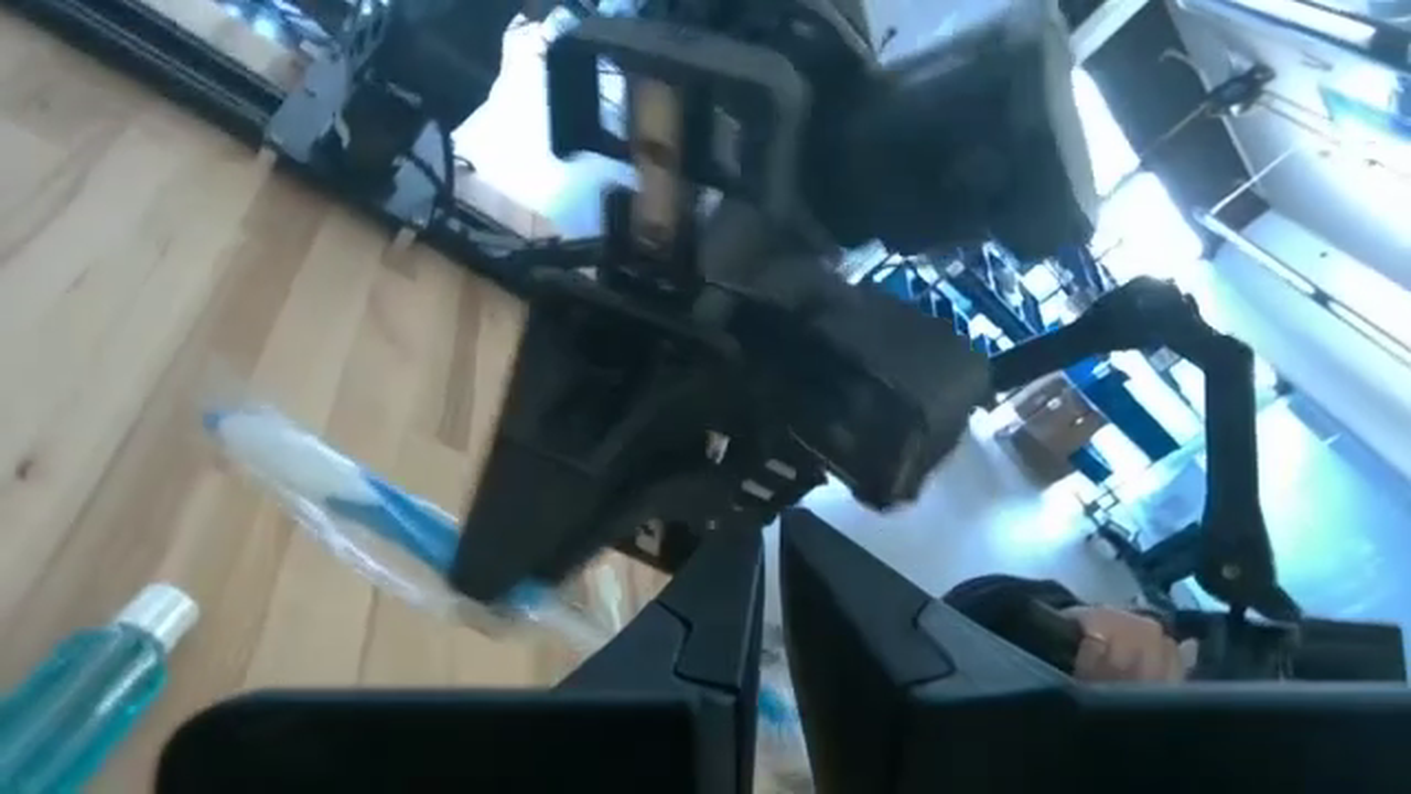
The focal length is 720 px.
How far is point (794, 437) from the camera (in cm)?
21.9
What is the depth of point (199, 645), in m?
0.290
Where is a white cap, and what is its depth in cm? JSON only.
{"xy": [159, 614], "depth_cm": 26.8}
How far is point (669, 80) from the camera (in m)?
0.146
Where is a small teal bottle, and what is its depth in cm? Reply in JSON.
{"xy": [71, 713], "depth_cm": 23.5}
